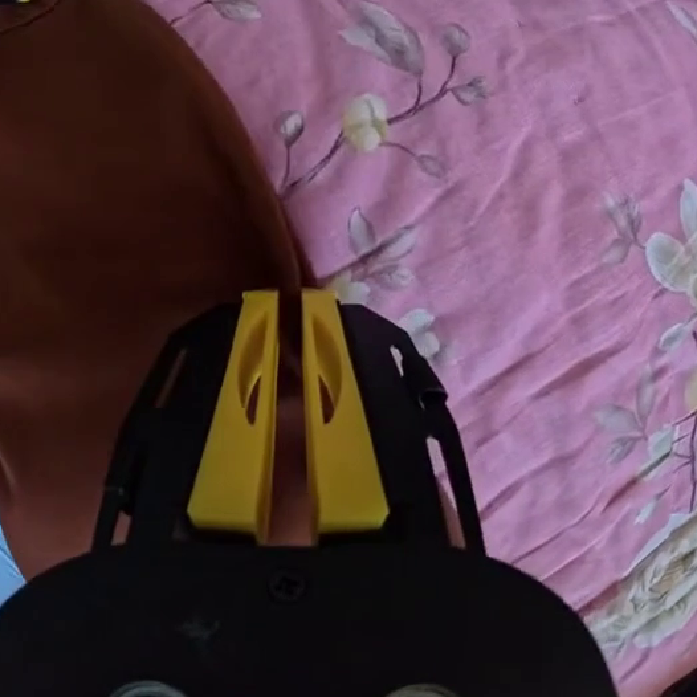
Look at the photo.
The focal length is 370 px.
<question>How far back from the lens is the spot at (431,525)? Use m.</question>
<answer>Approx. 0.064 metres.</answer>
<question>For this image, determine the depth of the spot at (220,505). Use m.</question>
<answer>Approx. 0.063 metres.</answer>
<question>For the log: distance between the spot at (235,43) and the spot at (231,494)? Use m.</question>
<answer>Approx. 0.149 metres.</answer>
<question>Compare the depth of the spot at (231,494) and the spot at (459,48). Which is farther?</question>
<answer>The spot at (459,48).</answer>
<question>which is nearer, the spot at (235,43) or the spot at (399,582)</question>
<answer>The spot at (399,582).</answer>
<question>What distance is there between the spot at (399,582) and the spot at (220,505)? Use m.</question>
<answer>Approx. 0.034 metres.</answer>
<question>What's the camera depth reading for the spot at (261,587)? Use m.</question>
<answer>Approx. 0.048 metres.</answer>
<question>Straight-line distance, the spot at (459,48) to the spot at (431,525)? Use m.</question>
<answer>Approx. 0.155 metres.</answer>
